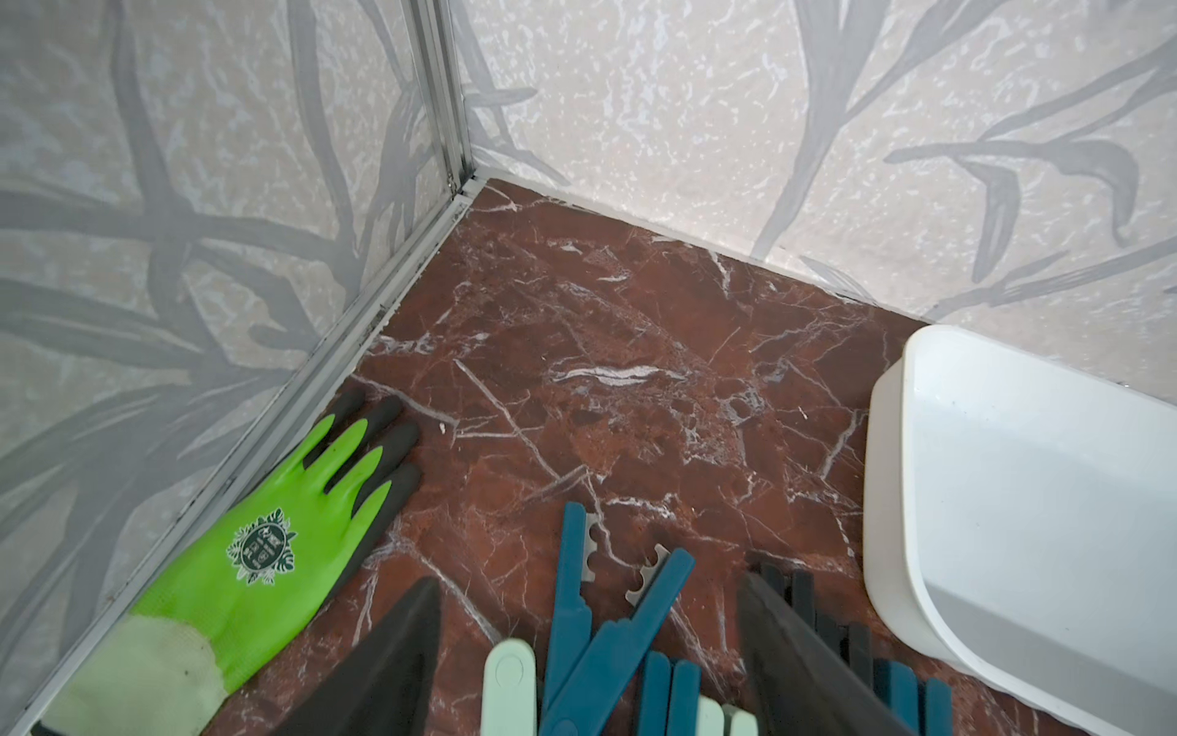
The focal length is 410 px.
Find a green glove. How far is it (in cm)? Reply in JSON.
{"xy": [239, 594], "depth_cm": 26.4}
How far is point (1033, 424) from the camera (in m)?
0.382
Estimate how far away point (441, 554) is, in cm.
30.0
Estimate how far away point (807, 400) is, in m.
0.389
